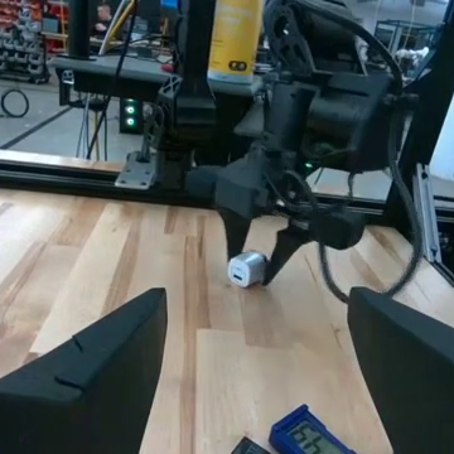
Tell me how much farther the gripper must advance to line up with the white plug at (x=247, y=265). In centimetres, please. No need to be exact. Just the number. 30
